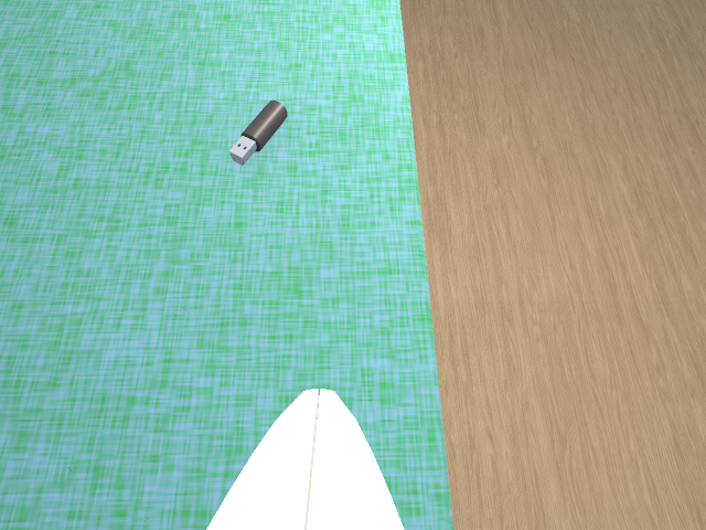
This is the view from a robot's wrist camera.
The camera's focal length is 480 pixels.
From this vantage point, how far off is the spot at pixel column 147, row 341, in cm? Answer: Looks like 20.6 cm.
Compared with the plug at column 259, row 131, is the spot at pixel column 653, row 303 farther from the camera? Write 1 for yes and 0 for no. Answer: 1
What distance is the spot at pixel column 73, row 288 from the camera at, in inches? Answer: It's about 8.5 in away.
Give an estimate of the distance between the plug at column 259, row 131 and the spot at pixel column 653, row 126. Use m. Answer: The distance is about 1.361 m.
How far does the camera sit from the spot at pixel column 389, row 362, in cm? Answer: The spot at pixel column 389, row 362 sits about 20.6 cm away.
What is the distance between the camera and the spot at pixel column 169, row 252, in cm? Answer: 22.5 cm from the camera.
